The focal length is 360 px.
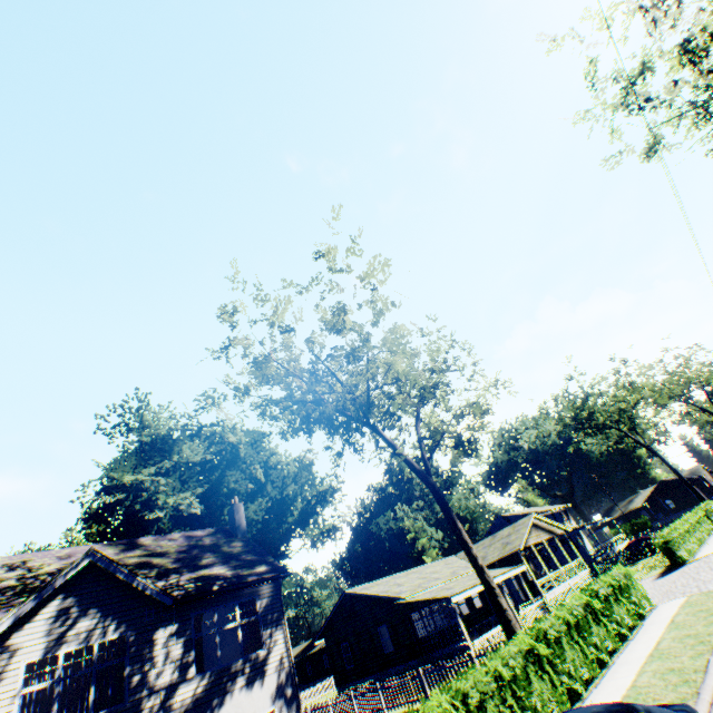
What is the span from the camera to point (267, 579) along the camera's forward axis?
16422mm

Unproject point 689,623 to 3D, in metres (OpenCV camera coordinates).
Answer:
(10.93, 8.77, 11.72)

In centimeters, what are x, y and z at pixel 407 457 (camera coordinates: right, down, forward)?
(291, 578, 2044)

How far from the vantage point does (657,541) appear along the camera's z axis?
76.7ft

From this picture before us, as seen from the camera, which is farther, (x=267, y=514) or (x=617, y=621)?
(x=267, y=514)

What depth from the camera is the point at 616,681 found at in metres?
9.88

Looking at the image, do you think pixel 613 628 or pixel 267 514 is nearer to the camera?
pixel 613 628

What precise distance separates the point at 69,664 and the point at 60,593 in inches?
86.9

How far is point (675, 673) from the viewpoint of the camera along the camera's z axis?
879 cm

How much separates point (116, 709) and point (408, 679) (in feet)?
43.5

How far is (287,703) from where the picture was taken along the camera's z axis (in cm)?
1418

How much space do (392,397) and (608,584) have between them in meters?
13.8

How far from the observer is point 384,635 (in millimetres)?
33875

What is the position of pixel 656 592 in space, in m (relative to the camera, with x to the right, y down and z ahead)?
(15.58, 12.23, 18.50)

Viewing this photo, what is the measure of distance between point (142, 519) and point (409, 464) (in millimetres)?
32321

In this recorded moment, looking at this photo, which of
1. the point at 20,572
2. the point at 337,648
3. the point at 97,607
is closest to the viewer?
the point at 97,607

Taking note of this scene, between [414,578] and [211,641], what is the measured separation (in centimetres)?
1646

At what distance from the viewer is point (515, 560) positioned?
1442 inches

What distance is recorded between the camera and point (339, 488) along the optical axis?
5597cm

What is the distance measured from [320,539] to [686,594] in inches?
1964

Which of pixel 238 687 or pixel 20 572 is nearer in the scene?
pixel 238 687

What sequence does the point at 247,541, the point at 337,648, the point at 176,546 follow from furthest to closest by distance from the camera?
the point at 337,648 > the point at 247,541 > the point at 176,546

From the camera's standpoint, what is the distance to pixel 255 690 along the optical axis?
13875 millimetres
